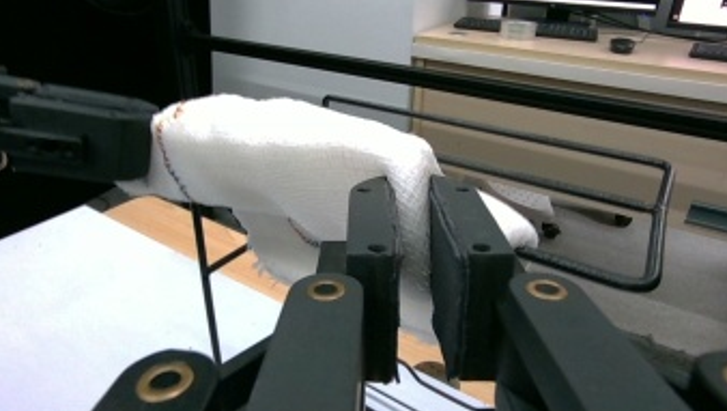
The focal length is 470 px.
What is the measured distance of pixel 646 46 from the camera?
51.34 inches

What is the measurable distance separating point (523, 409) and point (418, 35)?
1.430 m

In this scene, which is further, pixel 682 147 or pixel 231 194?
pixel 682 147

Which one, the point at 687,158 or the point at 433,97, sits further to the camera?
the point at 433,97

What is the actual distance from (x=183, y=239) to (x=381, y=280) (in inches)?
24.53

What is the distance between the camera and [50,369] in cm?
43.1

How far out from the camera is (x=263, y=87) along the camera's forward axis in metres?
1.749

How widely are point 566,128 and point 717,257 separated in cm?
91.7

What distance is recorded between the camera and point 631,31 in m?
1.486

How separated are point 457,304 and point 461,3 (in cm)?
173.0

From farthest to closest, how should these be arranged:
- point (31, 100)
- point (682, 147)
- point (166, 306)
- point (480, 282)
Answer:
1. point (682, 147)
2. point (166, 306)
3. point (31, 100)
4. point (480, 282)

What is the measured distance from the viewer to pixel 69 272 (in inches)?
21.82

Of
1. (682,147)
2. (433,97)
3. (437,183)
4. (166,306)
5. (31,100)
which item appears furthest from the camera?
(433,97)

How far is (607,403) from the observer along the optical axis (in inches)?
1.94

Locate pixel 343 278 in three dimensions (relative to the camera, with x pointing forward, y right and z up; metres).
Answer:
(0.072, -0.003, -0.011)

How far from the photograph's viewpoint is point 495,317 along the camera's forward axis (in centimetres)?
7.6

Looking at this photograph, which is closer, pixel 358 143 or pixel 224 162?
pixel 358 143

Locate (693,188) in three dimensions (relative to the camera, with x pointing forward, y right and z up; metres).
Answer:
(1.182, 0.849, 0.044)

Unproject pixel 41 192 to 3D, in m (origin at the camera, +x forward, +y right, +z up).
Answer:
(1.578, -1.084, 0.044)

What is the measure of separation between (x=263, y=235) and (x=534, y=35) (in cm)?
139.8

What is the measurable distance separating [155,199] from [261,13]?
108.2 centimetres

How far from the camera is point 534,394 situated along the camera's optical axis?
6.7cm

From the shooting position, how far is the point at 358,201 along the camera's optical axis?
9.4cm
